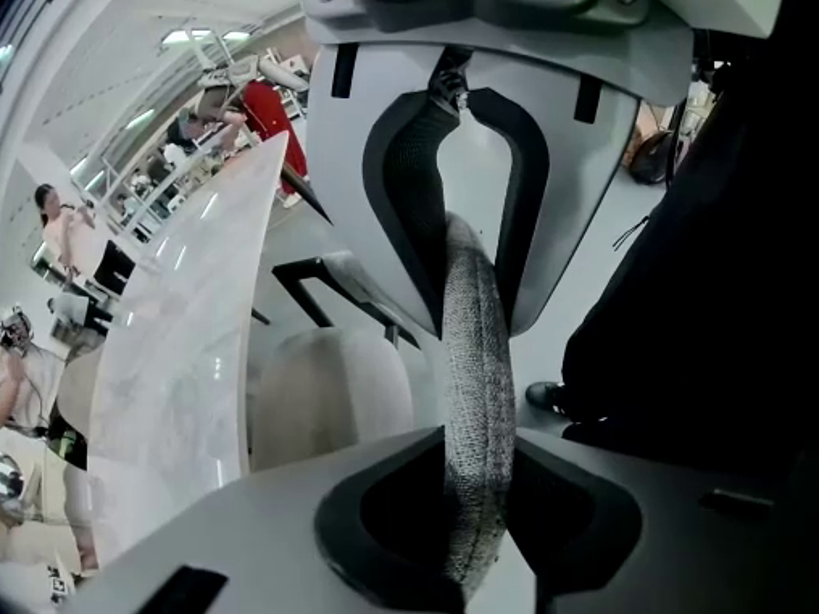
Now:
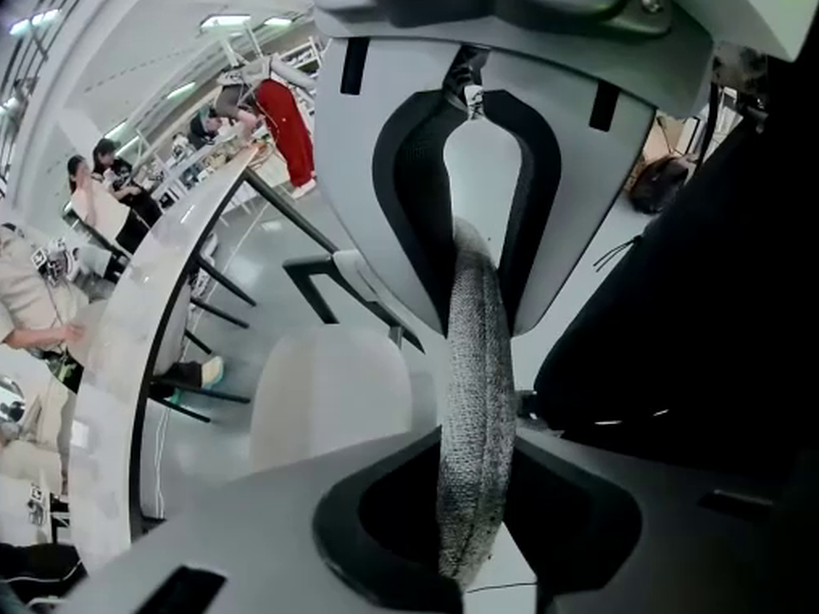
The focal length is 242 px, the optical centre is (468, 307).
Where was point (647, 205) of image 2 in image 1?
[647, 177]
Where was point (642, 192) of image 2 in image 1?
[641, 166]
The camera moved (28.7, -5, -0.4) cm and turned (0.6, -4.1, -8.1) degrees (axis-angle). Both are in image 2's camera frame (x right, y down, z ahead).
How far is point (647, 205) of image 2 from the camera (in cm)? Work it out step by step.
In image 1: (647, 177)
Lens distortion: too large to triangulate
Estimated depth ≈ 113.7 cm
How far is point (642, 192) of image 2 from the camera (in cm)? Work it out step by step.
In image 1: (641, 166)
Lens distortion: too large to triangulate
Estimated depth ≈ 112.3 cm
